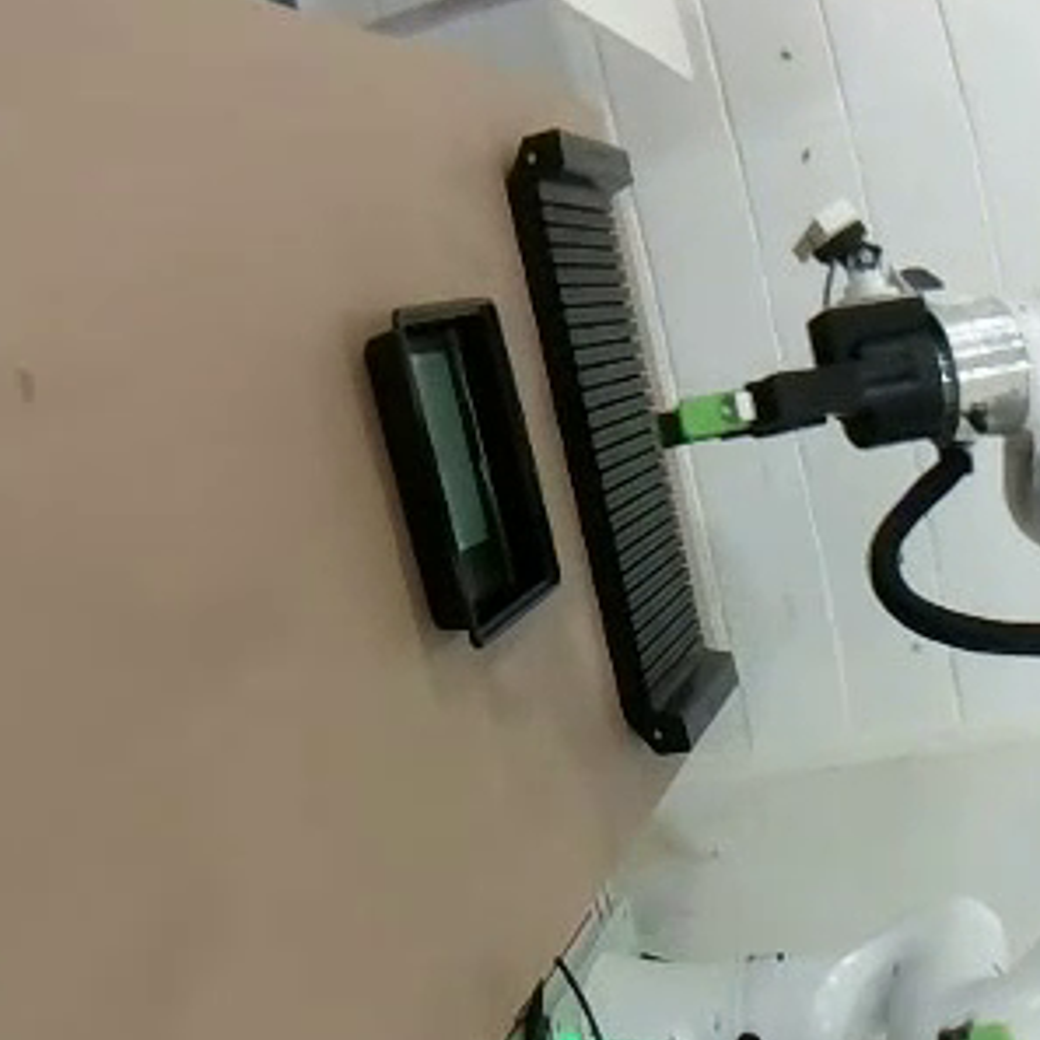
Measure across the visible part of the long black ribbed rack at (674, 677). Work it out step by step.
Physical span ≈ 47.1 cm
Opposite edges: (558, 129), (686, 747)
Apparent span = √((686 − 558)² + (747 − 129)²) = 631 px
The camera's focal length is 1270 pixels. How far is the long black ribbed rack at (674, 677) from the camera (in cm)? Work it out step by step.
Distance from the camera = focal length × physical span ÷ apparent span = 1270 × 47.1 ÷ 631 = 94.8 cm
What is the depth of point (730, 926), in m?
2.292
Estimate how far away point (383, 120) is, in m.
0.704
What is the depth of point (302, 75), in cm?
61.9
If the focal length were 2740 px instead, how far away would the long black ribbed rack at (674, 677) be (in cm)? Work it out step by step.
Distance from the camera = focal length × physical span ÷ apparent span = 2740 × 47.1 ÷ 631 = 204.5 cm
